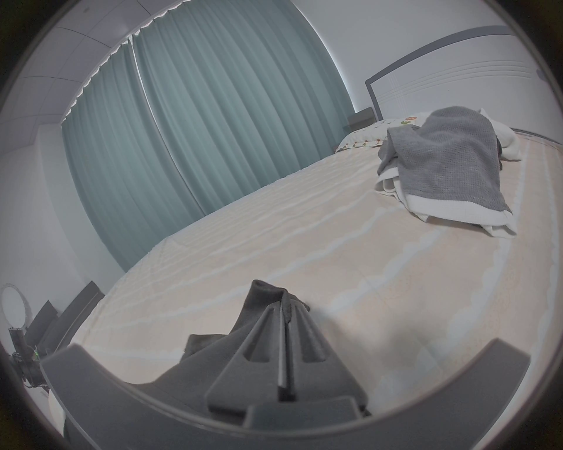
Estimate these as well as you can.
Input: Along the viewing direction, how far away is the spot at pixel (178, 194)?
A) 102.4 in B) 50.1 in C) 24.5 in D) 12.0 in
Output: B) 50.1 in
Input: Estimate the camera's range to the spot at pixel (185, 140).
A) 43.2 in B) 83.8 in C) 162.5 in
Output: A) 43.2 in
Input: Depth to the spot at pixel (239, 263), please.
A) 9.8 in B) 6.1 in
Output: A) 9.8 in
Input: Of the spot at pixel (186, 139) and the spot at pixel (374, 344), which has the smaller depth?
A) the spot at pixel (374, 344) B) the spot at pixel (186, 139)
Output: A) the spot at pixel (374, 344)
